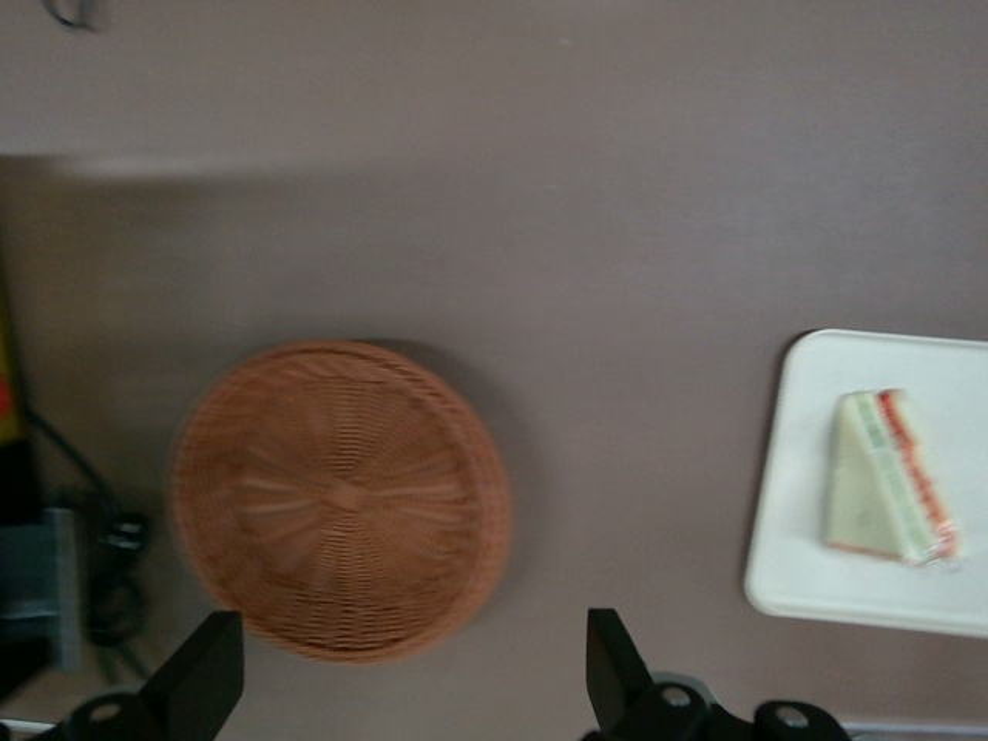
Side to side, the width of the round reddish-brown woven wicker basket at <340, 497> is about 28.7 cm.
The round reddish-brown woven wicker basket at <340, 497> lies at roughly 54.2 cm from the camera.
